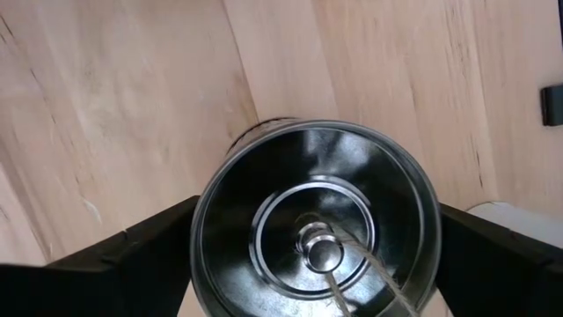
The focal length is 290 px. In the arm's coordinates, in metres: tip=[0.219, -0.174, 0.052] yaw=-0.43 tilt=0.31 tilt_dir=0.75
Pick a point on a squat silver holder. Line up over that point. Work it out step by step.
Squat silver holder: pixel (317, 224)
Spot straight below the gripper: (310, 210)
Error right in the image ≈ -0.004 m
Error up in the image ≈ 0.002 m
Image right, in the arm's axes = (cos(yaw), sin(yaw)) = (cos(-0.43), sin(-0.43)) = (0.909, -0.417)
Image up, in the arm's axes = (-sin(yaw), cos(yaw)) = (0.417, 0.909)
Move = error right × image right + error up × image up = -0.004 × (0.909, -0.417) + 0.002 × (0.417, 0.909) = (-0.003, 0.003) m
New position = tip + move = (0.219, -0.174) + (-0.003, 0.003) = (0.216, -0.171) m
Distance to move = √((-0.003)² + 0.003²) = 0.004 m
Already lined up (within 0.02 m)? 0.004 < 0.02, so yes
